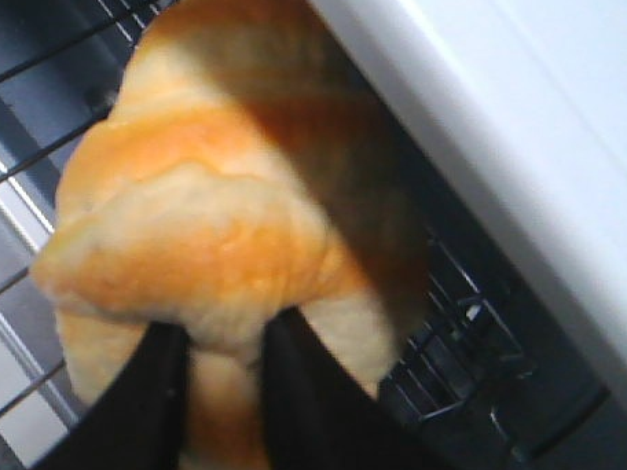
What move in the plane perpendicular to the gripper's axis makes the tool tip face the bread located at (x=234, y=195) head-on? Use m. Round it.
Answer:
0.00 to the right, 0.03 up
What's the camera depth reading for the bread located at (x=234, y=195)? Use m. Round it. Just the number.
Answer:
0.10
